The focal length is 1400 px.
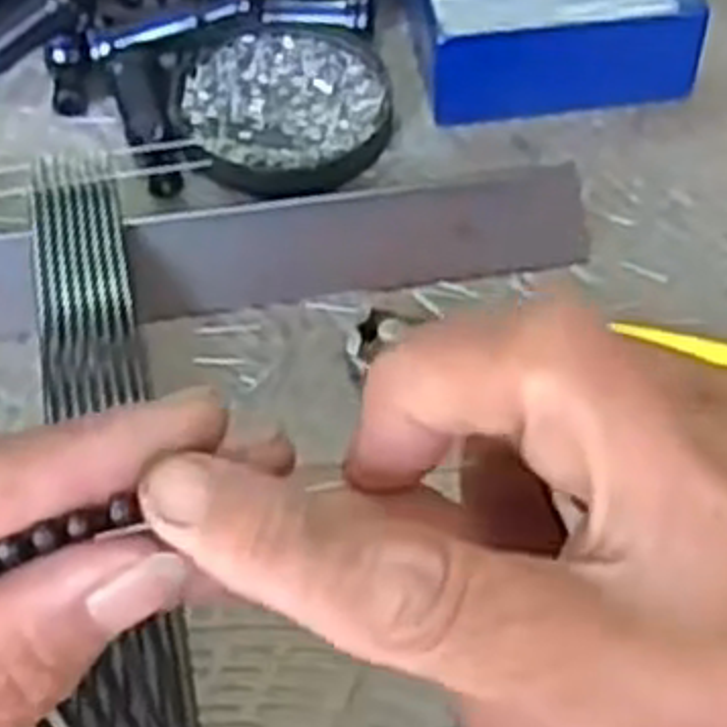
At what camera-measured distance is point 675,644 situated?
184mm

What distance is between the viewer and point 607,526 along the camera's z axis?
19.3 cm

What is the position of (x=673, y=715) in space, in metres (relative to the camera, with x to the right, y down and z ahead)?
(0.040, 0.046, 0.183)

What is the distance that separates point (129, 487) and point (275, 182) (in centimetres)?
33.9

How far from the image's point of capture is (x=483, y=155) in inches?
21.91

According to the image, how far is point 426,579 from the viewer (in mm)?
186

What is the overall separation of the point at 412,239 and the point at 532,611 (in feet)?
1.11

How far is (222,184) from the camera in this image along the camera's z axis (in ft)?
1.74

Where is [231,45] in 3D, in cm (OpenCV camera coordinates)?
(-5.4, -13.1, 57.3)

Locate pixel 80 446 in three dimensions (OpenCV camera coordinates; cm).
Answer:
(-4.0, 1.2, 20.1)

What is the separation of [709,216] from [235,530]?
37.5cm

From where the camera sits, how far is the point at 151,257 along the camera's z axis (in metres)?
0.49

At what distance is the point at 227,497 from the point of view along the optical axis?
19.9 cm

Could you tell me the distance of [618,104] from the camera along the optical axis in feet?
1.85

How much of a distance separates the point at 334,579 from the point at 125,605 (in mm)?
34

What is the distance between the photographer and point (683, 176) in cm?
54.6
